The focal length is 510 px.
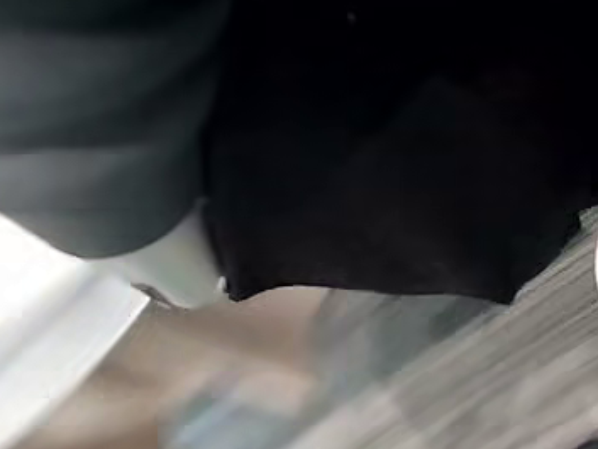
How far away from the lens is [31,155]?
0.182 feet

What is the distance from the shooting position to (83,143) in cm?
5.7

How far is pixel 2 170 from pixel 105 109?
1.4cm

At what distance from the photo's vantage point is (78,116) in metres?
0.053

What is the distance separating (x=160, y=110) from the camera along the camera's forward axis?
58 millimetres

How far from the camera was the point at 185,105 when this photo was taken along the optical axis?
60 millimetres

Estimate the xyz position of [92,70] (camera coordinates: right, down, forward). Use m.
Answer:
(-0.019, -0.014, 0.049)

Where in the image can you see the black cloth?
[382, 168]

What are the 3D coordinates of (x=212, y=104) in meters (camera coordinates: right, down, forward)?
(-0.011, -0.015, 0.065)

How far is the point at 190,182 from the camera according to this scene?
7.1cm

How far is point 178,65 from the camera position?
5.5 cm

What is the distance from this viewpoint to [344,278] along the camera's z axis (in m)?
0.109
